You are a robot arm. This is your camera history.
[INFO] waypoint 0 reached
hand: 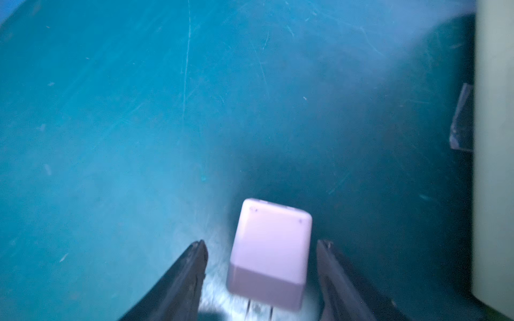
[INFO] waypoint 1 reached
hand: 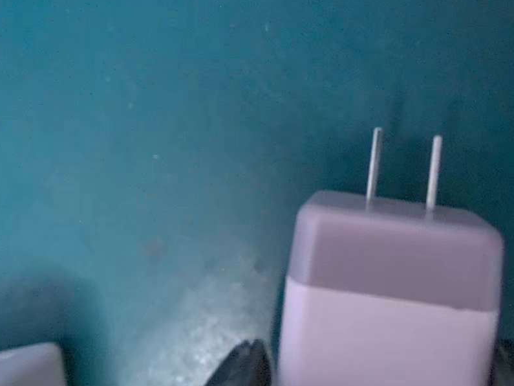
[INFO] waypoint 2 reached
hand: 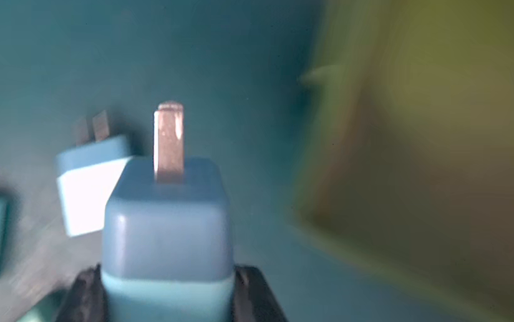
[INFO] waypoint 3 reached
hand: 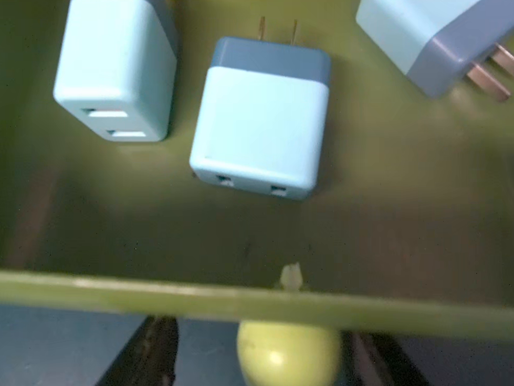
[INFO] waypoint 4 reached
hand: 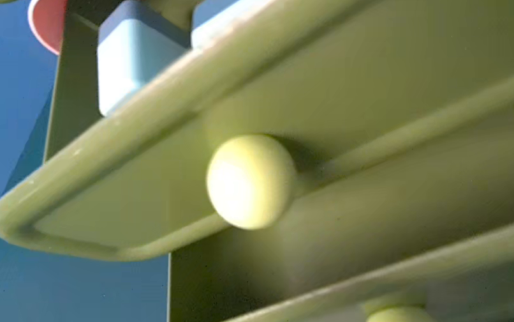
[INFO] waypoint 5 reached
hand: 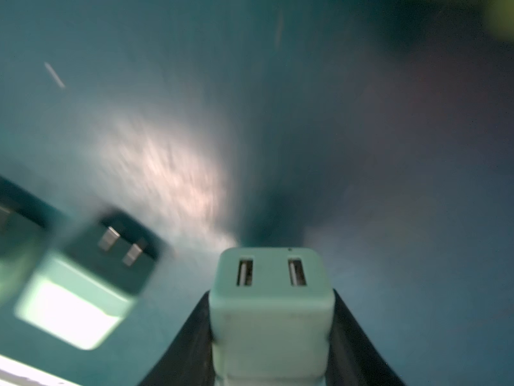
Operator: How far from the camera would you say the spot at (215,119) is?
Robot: 10.2 cm
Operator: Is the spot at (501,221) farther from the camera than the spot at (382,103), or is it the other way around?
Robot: The spot at (501,221)
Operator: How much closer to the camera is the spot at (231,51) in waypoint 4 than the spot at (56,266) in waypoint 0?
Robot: 5.1 cm
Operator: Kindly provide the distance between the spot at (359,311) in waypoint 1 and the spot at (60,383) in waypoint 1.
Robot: 7.6 cm
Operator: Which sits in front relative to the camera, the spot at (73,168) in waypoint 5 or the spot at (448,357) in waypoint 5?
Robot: The spot at (73,168) in waypoint 5
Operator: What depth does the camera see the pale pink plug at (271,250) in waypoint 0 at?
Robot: 8.9 cm
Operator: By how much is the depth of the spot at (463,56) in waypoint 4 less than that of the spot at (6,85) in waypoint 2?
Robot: 16.8 cm
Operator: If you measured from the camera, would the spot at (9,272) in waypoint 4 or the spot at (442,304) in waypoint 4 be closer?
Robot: The spot at (442,304) in waypoint 4
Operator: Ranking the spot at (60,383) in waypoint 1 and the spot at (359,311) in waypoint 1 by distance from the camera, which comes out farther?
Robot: The spot at (60,383) in waypoint 1
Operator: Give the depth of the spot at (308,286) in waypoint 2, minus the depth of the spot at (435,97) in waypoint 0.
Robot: 14.7 cm
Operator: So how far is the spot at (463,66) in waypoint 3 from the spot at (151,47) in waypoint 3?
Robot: 9.9 cm
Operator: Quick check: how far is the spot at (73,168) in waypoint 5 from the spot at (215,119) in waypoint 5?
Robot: 7.6 cm
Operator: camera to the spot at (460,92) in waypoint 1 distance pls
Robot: 10.0 cm
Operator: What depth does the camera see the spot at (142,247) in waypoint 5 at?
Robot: 12.3 cm
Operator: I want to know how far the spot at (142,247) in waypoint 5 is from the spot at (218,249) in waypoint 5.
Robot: 4.2 cm
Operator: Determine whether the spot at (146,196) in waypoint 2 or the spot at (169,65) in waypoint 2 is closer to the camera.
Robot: The spot at (146,196) in waypoint 2
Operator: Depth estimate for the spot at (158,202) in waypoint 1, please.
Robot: 12.0 cm
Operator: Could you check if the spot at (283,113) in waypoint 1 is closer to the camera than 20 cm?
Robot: Yes
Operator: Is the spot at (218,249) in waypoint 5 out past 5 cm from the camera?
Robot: Yes
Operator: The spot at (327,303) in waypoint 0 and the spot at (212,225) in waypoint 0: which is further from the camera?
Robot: The spot at (212,225) in waypoint 0
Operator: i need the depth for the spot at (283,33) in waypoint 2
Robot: 28.2 cm
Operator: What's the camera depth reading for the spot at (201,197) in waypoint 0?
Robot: 13.1 cm
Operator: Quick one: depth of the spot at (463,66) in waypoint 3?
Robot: 10.8 cm
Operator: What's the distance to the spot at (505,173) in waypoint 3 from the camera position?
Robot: 12.4 cm
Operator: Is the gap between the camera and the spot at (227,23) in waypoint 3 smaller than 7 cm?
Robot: No
